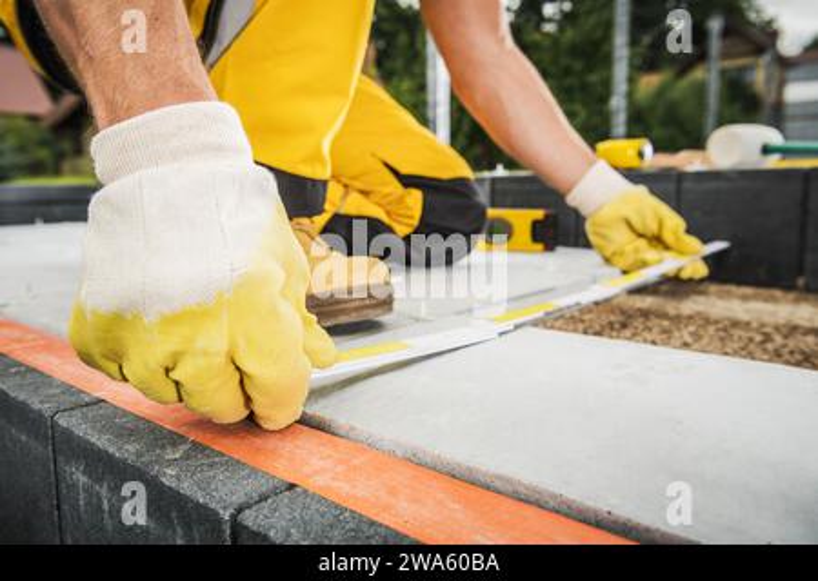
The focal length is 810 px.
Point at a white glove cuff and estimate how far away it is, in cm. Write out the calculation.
Location: (171, 140)
Endpoints: (91, 153), (242, 129)
Size in pixels = √((242 − 91)² + (153 − 129)²) = 153 px
Physical size ≈ 9.8 cm
Depth = focal length × physical size ÷ size in pixels = 810 × 9.8 ÷ 153 = 51.9 cm
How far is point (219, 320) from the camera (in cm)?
50.2
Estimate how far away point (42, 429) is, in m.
0.593
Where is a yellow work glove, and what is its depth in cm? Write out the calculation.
Location: (197, 273)
Endpoints: (146, 117), (262, 425)
Size in pixels = √((262 − 146)² + (425 − 117)²) = 329 px
Physical size ≈ 20.8 cm
Depth = focal length × physical size ÷ size in pixels = 810 × 20.8 ÷ 329 = 51.2 cm
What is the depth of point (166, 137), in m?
0.516
